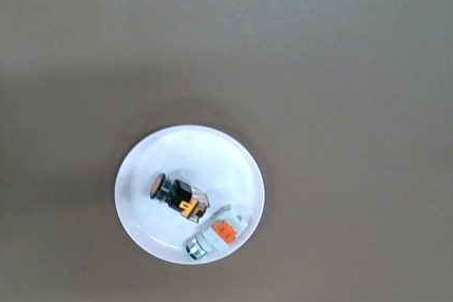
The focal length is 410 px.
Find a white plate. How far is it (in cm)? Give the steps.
Pixel: (201, 155)
Opposite edges: (115, 194), (264, 194)
Apparent size = 264 - 115 = 149 px
Actual size ~ 18.4 cm
Depth = focal length * actual size / apparent size = 410 * 18.4 / 149 = 50.6 cm
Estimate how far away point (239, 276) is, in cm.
57.2
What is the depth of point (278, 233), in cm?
54.7
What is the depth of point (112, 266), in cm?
56.1
